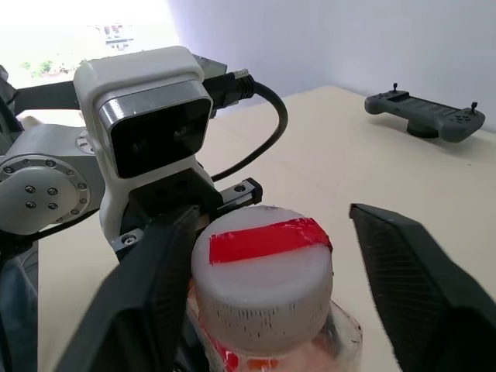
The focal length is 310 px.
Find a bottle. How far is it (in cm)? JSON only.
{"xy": [262, 313], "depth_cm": 7.7}
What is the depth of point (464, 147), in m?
0.534
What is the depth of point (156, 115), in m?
0.115
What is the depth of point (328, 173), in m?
0.500
